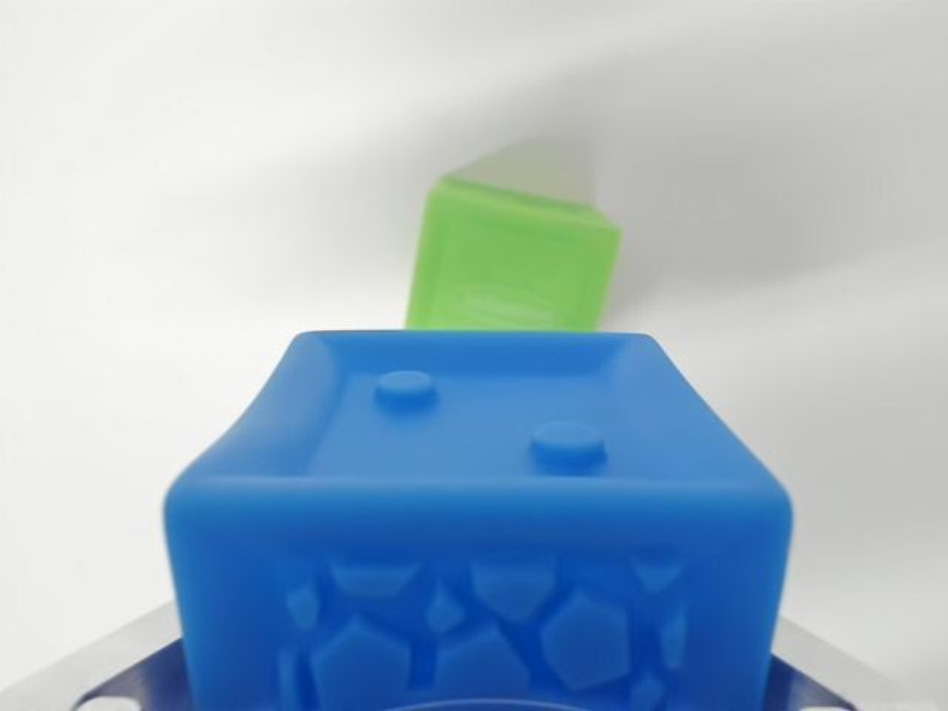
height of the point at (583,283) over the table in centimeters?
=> around 5.2 centimetres
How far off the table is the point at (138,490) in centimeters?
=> around 0.0 centimetres
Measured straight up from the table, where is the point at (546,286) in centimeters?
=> around 5.2 centimetres
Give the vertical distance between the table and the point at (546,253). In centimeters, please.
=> around 5.2 centimetres
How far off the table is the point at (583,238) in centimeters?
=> around 5.2 centimetres
